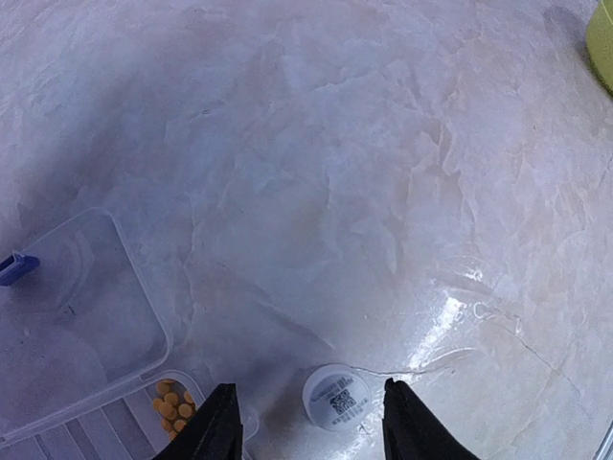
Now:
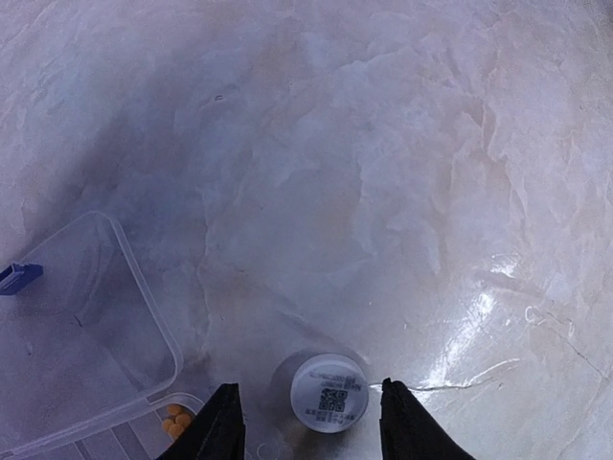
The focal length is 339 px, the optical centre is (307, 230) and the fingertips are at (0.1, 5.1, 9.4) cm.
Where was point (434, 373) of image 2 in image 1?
[392, 358]
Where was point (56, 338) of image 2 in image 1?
[50, 326]
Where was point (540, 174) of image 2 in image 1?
[491, 187]
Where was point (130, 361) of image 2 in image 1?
[122, 345]
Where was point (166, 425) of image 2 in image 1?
[155, 403]
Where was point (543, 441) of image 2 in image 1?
[497, 426]
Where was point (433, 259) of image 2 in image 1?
[391, 259]
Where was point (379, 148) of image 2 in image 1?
[346, 162]
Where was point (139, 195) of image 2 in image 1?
[132, 197]
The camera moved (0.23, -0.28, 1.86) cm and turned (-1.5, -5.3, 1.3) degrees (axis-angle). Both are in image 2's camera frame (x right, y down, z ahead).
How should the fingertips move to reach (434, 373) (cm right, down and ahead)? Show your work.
Same point in image 1: (392, 358)
Lens distortion: too large to triangulate
Estimated depth ≈ 11.1 cm
Right of the camera ≈ 4.7 cm
Down from the camera ≈ 5.2 cm
From the fingertips = (right, down, depth) - fingertips = (4.7, 5.2, 11.1) - (0.1, 5.1, 9.4) = (4.6, 0.1, 1.7) cm
Would the fingertips close on that exact spot? maybe
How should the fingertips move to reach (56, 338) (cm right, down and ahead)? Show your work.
Same point in image 1: (50, 326)
Lens distortion: large, but it mostly cancels out here
Without the rotation = (50, 326) rotated by (1.5, 5.3, -1.3) degrees = (100, 316)
Disparity in x = 100 - 56 = 44 px
Pixels from centre = 100 - 307 = -207 px
Depth = (focal length · move right - pixels from centre · move ahead) / disparity = (339 · 0.23 - (-207) · 1.86) / 44 = (77.97 - (-385.02)) / 44 = 462.99 / 44 = 10.5 cm
Right of the camera ≈ -10.0 cm
Down from the camera ≈ 4.3 cm
From the fingertips = (right, down, depth) - fingertips = (-10.0, 4.3, 10.5) - (0.1, 5.1, 9.4) = (-10.1, -0.8, 1.1) cm
Would the fingertips close on that exact spot? no
